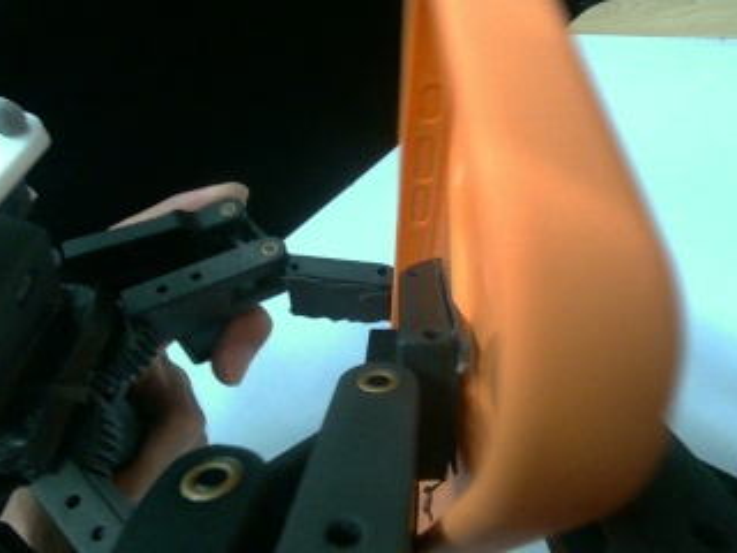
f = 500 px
**How far from the camera would you say the spot at (282, 268) is in centimetres? No need to be exact. Number only.**
16

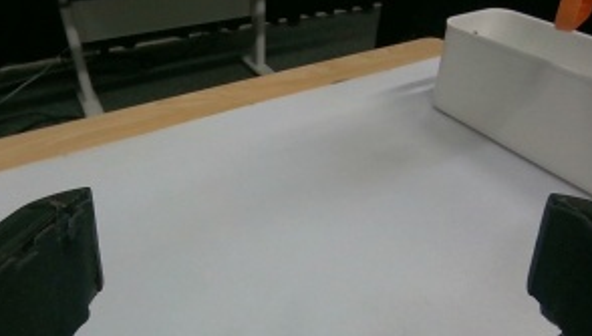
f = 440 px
**How far from the camera would you say the tray at pixel (574, 91) is in centimetres? No need to be exact. Number only.**
37

